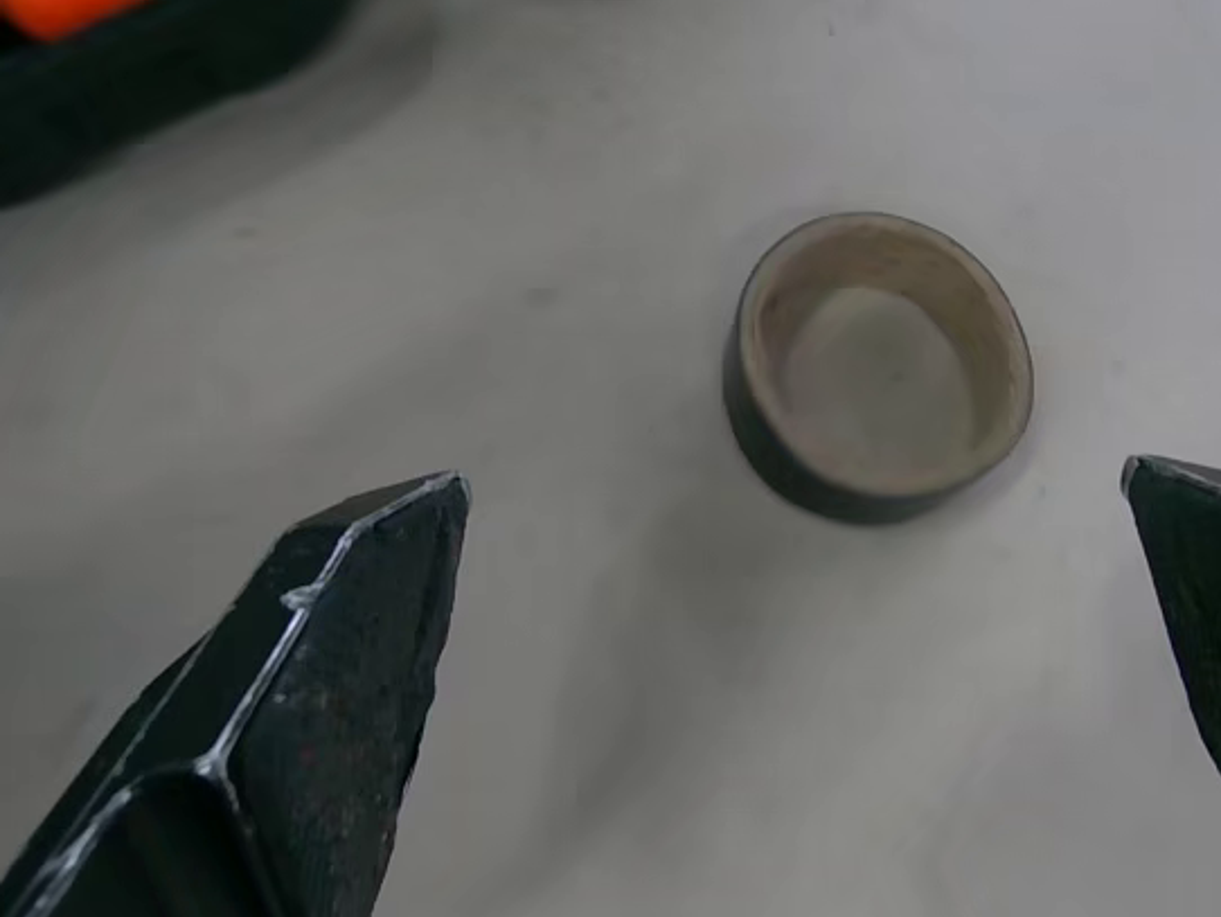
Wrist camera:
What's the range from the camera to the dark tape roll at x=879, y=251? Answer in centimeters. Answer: Estimated at 15.8 cm.
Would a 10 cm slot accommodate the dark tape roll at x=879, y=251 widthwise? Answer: Yep.
